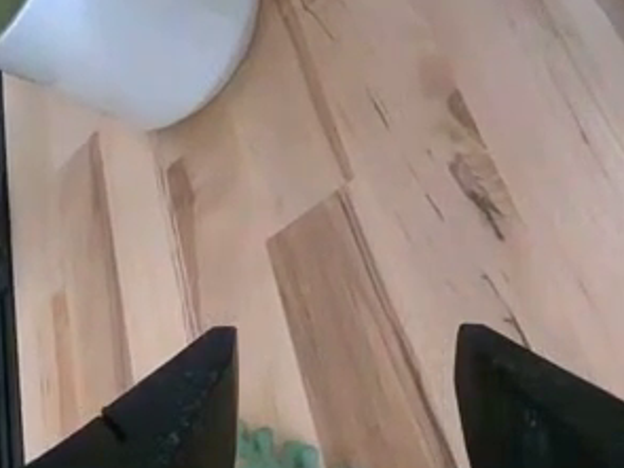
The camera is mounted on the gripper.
What's the range from the camera to point (x=309, y=32)? I need it in metres. Use a full sentence. -> Looking through the camera, point (x=309, y=32) is about 0.262m away.
What's the range from the camera to point (x=276, y=151)? I need it in metres. Use a full sentence. -> Looking through the camera, point (x=276, y=151) is about 0.260m away.
What's the range from the camera to point (x=443, y=229)? I need it in metres. Use a full sentence. -> Looking through the camera, point (x=443, y=229) is about 0.204m away.
What's the range from the camera to point (x=432, y=441)? I need it in metres. Use a full sentence. -> Looking through the camera, point (x=432, y=441) is about 0.192m away.
